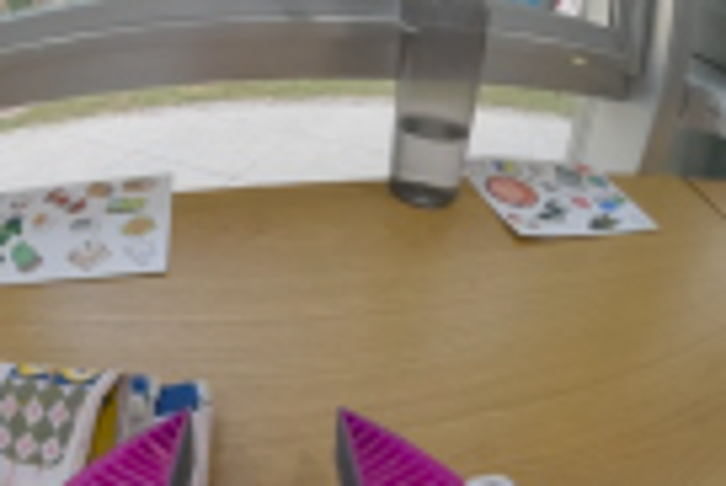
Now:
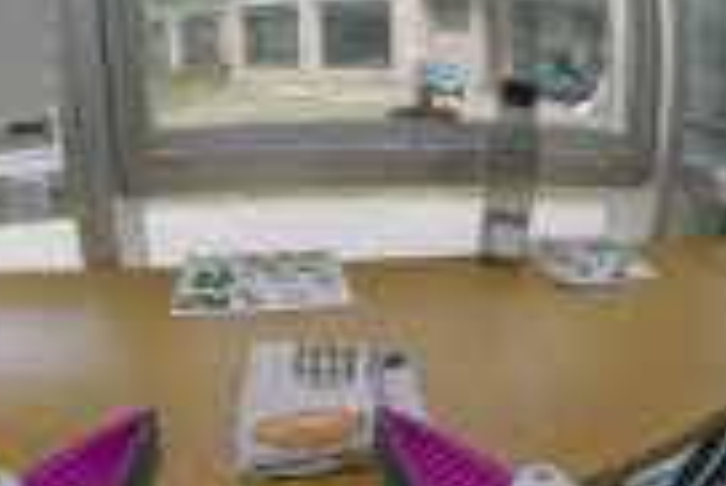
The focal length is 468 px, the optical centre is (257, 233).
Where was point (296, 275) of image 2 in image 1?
[102, 218]
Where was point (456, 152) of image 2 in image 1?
[358, 27]
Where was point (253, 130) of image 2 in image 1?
[59, 18]
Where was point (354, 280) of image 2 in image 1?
[180, 226]
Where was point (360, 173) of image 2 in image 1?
[210, 64]
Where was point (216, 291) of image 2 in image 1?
out of view
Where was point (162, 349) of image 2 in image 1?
out of view
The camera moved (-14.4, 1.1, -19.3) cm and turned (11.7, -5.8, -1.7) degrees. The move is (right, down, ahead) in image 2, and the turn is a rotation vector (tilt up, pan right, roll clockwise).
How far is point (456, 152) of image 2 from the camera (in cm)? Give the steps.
Match in image 1: (358, 27)
Lens distortion: too large to triangulate
Estimated depth ~ 62.6 cm
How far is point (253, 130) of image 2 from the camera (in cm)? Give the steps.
Match in image 1: (59, 18)
Lens distortion: too large to triangulate
Estimated depth ~ 64.8 cm
